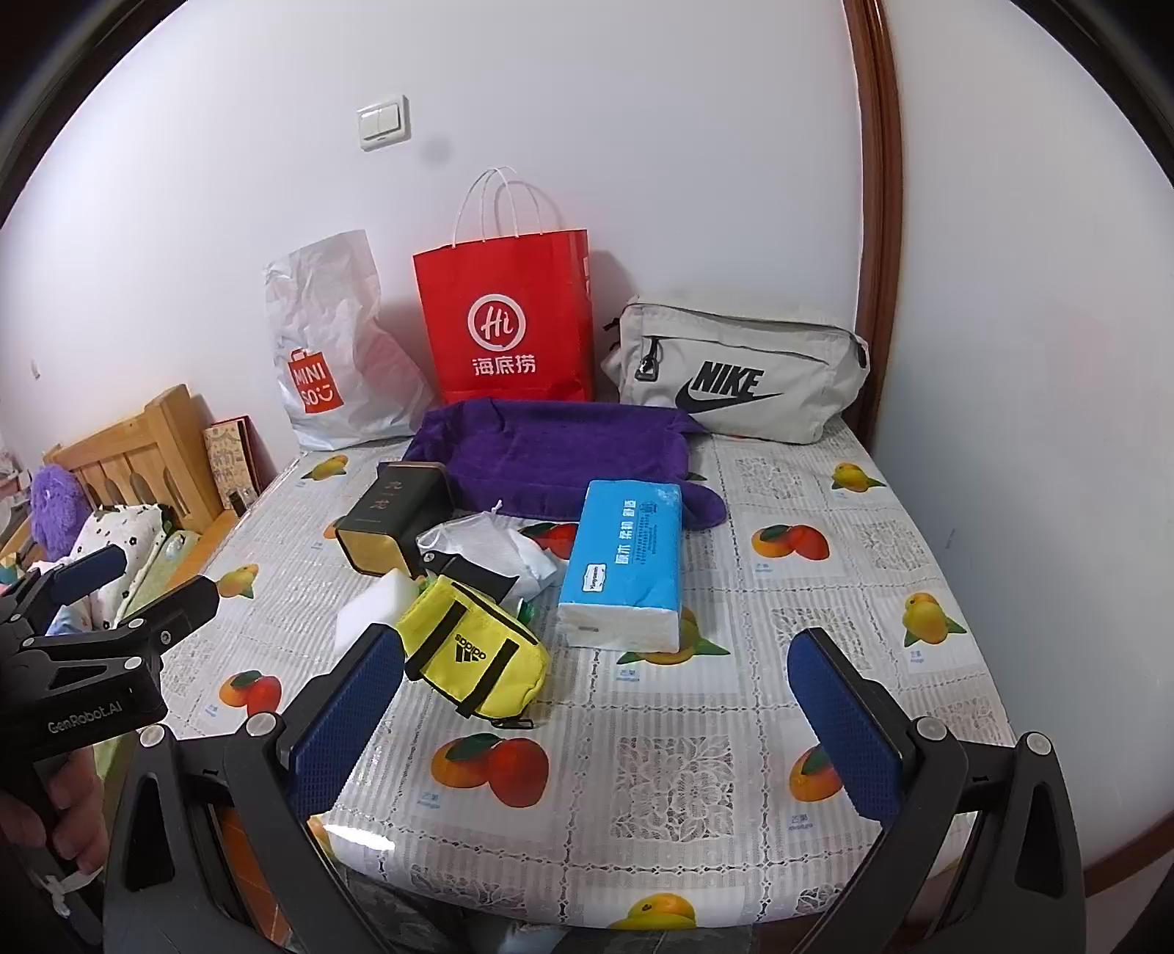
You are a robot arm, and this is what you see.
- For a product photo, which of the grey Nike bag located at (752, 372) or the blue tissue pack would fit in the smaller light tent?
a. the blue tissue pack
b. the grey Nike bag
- a
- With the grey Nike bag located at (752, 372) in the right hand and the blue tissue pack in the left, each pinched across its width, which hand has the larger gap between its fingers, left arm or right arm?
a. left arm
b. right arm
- b
